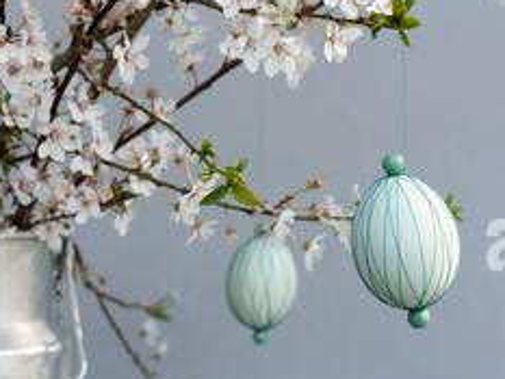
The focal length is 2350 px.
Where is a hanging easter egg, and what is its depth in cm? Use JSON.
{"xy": [404, 243], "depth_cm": 96.4}
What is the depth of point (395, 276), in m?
0.96
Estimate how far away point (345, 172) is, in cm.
127.1
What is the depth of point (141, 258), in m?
1.27
